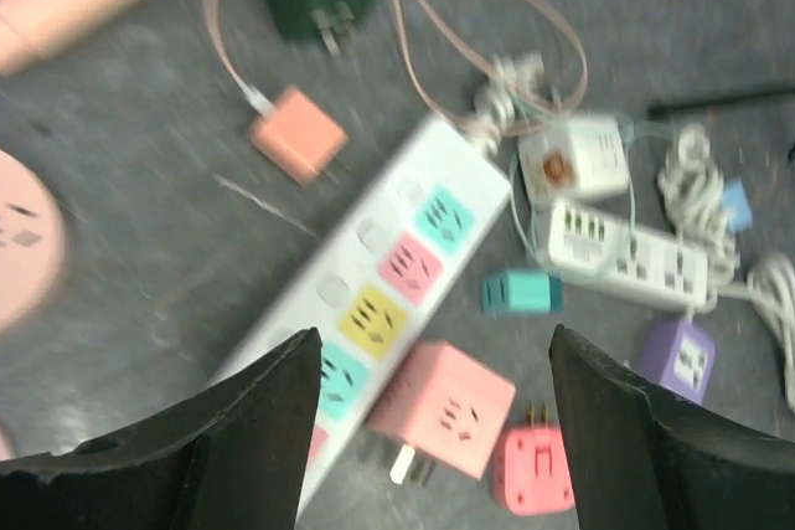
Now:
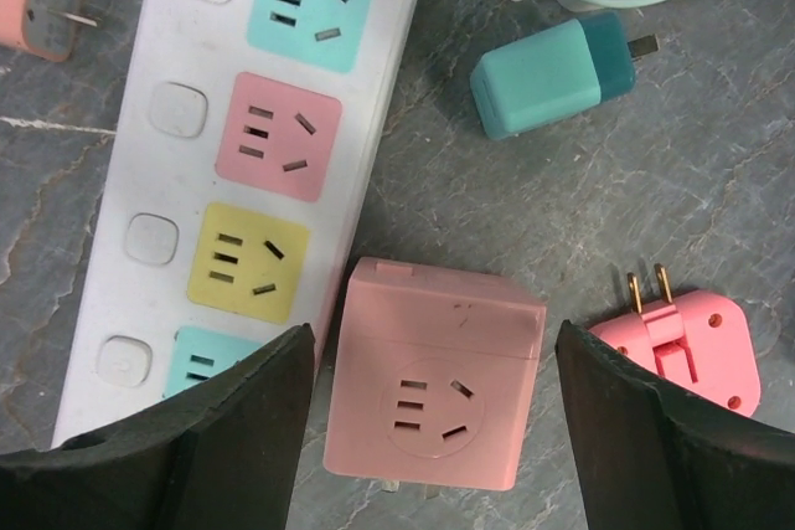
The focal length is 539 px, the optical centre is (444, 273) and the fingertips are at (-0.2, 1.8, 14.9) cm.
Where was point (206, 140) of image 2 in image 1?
[377, 254]
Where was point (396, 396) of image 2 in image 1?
[446, 407]
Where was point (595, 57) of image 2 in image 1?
[551, 292]
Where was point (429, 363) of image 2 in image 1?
[464, 396]
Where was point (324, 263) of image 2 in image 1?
[406, 338]
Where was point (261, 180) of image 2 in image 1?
[395, 285]
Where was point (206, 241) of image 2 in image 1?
[358, 302]
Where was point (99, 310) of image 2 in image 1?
[292, 315]
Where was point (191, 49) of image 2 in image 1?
[388, 213]
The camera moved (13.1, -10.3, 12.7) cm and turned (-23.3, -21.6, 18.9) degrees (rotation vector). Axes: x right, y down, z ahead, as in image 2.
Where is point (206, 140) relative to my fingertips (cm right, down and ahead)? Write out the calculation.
In image 1: (377, 254)
Lens distortion: small
Corrected for the turn = (377, 254) rotated by (23.3, 21.6, -18.9) degrees = (543, 7)
Shift in x = 543 - 206 = 337 px
Pixels from centre = 543 - 444 = 99 px
Depth = (focal length · move right - pixels from centre · move ahead) / shift = (539 · 13.1 - 99 · 12.7) / 337 = (7060.9 - 1257.3) / 337 = 5803.6 / 337 = 17.2 cm
Right of the camera = (x - centre x) · depth / focal length = (206 - 444) · 17.2 / 539 = -7.6 cm
Down from the camera = (y - centre y) · depth / focal length = (140 - 273) · 17.2 / 539 = -4.2 cm
Offset = (right, down, depth) - fingertips = (-7.6, -4.2, 17.2) - (-0.2, 1.8, 14.9) = (-7.4, -6.0, 2.3) cm
Between the fingers? no
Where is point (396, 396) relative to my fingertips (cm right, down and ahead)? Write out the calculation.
In image 1: (446, 407)
Lens distortion: small
Corrected for the turn = (446, 407) rotated by (23.3, 21.6, -18.9) degrees = (667, 143)
Shift in x = 667 - 396 = 271 px
Pixels from centre = 667 - 444 = 223 px
Depth = (focal length · move right - pixels from centre · move ahead) / shift = (539 · 13.1 - 223 · 12.7) / 271 = (7060.9 - 2832.1) / 271 = 4228.8 / 271 = 15.6 cm
Right of the camera = (x - centre x) · depth / focal length = (396 - 444) · 15.6 / 539 = -1.4 cm
Down from the camera = (y - centre y) · depth / focal length = (396 - 273) · 15.6 / 539 = 3.6 cm
Offset = (right, down, depth) - fingertips = (-1.4, 3.6, 15.6) - (-0.2, 1.8, 14.9) = (-1.2, 1.8, 0.7) cm
Between the fingers? maybe
